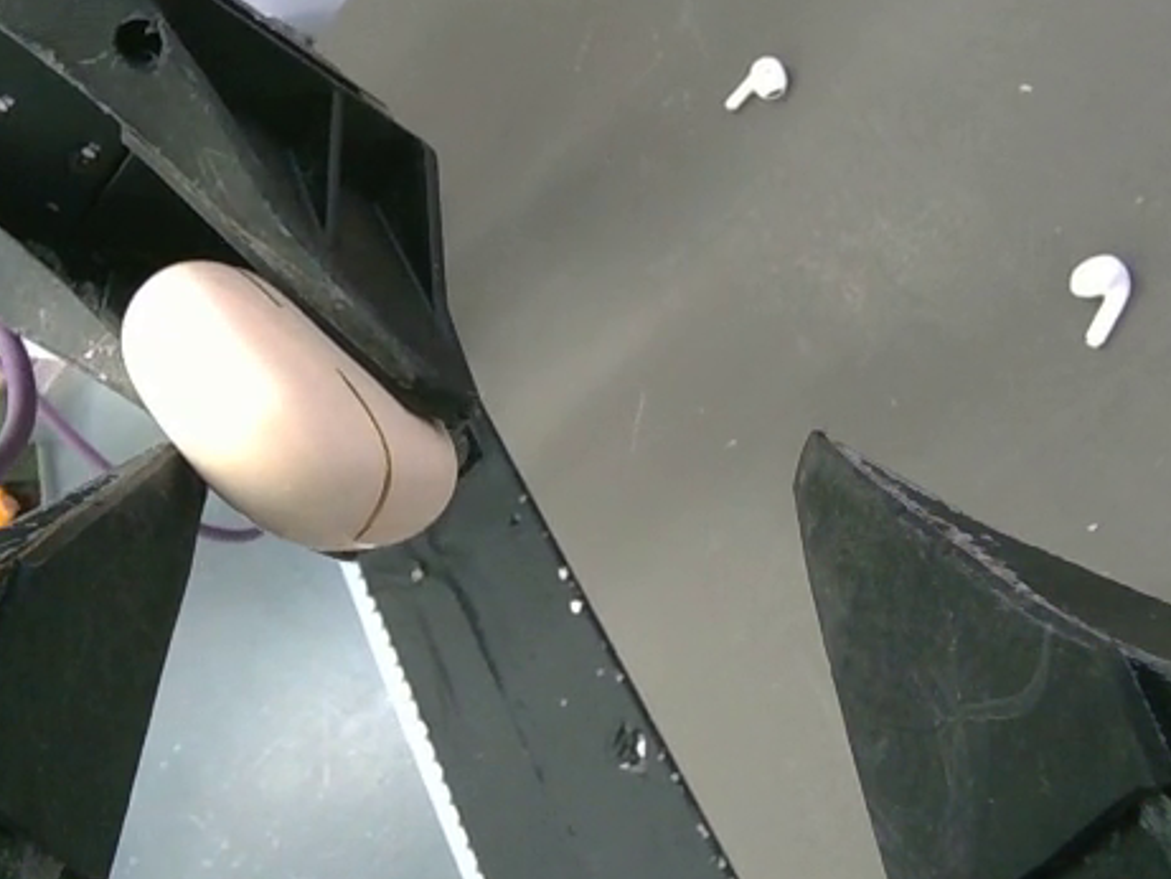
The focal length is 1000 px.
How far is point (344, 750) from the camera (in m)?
0.538
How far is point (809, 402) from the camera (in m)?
0.417
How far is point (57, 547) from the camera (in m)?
0.102
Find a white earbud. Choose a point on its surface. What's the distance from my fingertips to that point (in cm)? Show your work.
Where the fingertips would meet: pixel (500, 461), depth: about 14.9 cm
White earbud: pixel (1098, 278), depth: about 35.2 cm
Ahead = object depth - fingertip depth = 35.2 - 14.9 = 20.3 cm
Right of the fingertips: about 20.8 cm
Down from the fingertips: about -3.7 cm
Total distance = sqrt(ahead^2 + right^2 + down^2) = sqrt(20.3^2 + 20.8^2 + (-3.7)^2) = 29.3 cm
